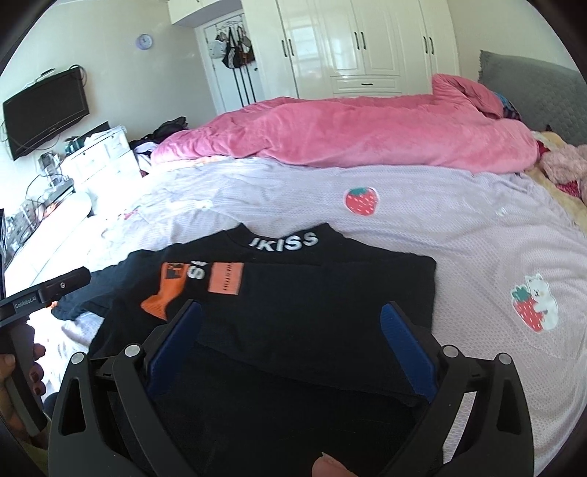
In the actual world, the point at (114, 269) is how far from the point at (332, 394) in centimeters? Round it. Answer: 42 centimeters
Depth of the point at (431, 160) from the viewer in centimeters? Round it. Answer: 38 centimeters
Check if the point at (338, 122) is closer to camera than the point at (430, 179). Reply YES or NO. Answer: NO
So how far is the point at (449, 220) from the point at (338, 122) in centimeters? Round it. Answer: 32 centimeters
